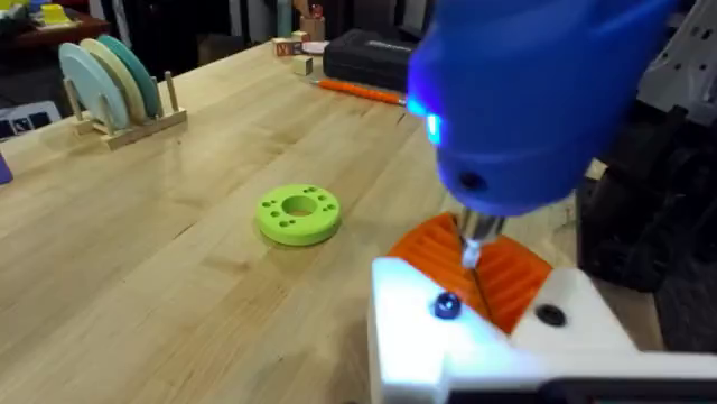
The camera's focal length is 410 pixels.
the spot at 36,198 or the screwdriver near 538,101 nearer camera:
The screwdriver near 538,101.
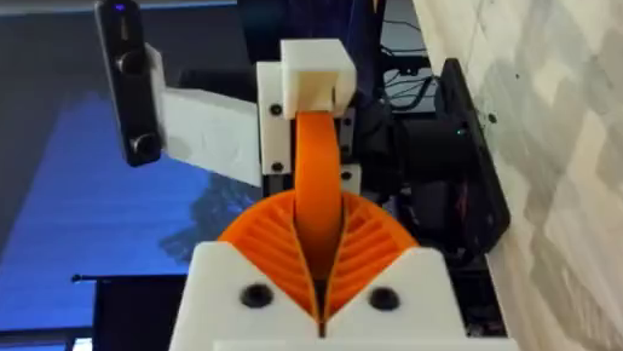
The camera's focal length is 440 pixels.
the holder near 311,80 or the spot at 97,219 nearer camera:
The holder near 311,80.
